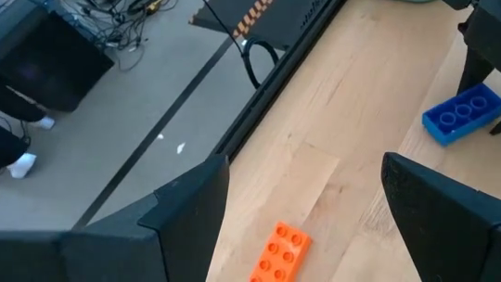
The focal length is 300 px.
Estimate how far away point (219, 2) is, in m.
2.069
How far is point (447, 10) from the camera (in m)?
0.364
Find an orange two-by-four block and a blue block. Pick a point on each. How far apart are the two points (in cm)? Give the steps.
Orange two-by-four block: pixel (289, 243), depth ≈ 26.6 cm
Blue block: pixel (466, 113), depth ≈ 27.9 cm
Difference across the image ≈ 20.2 cm
Depth difference = 27.9 - 26.6 = 1.3 cm
Distance = √(difference across the image² + depth difference²) = √(20.2² + 1.3²) = 20.2 cm
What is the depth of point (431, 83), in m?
0.321
